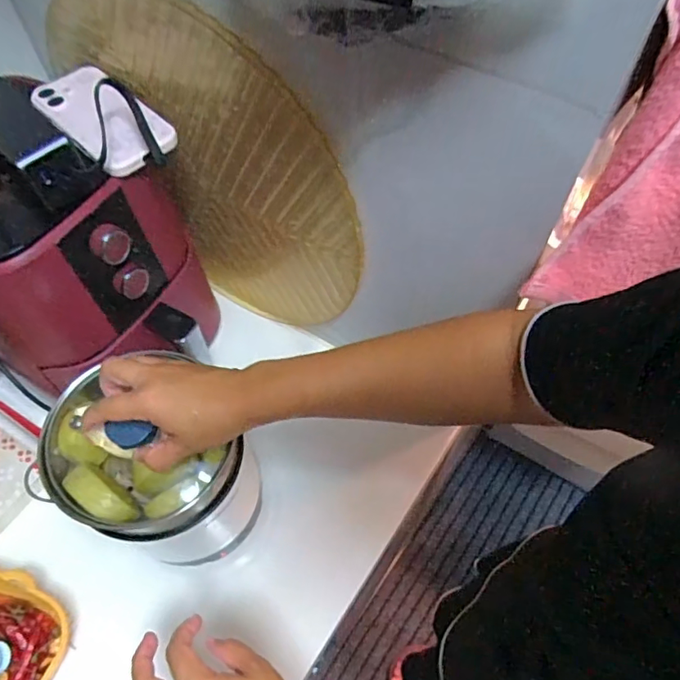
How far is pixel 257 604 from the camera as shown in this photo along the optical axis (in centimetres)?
56.8

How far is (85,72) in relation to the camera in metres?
0.582

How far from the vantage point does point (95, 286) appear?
1.859ft

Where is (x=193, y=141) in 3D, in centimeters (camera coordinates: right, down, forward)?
(-15.5, -20.2, 58.5)

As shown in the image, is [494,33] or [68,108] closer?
[494,33]

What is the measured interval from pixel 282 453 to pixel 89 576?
0.268 metres

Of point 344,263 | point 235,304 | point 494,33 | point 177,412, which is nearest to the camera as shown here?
point 494,33

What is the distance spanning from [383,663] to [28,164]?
22.20 inches

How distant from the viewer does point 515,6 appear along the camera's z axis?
31.5 centimetres

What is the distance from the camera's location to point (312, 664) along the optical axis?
0.537 metres

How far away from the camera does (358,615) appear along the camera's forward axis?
0.542m

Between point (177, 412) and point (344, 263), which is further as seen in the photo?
point (344, 263)

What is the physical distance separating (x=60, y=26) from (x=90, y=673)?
2.196 ft

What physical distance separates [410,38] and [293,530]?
1.671 ft

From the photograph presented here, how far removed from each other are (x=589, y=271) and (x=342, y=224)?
0.238 meters

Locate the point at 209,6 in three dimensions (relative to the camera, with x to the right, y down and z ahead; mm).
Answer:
(-106, -263, 466)

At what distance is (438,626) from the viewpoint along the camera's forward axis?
528 millimetres

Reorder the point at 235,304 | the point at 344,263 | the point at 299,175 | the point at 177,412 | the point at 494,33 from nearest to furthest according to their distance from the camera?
the point at 494,33, the point at 177,412, the point at 299,175, the point at 344,263, the point at 235,304

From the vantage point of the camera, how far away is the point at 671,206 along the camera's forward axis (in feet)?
1.244

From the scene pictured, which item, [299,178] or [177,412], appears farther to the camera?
[299,178]

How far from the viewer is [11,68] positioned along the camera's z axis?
627 mm

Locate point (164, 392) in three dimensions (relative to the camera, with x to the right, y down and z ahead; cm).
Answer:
(-13.7, 4.4, 40.1)

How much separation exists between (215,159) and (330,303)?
0.204 meters
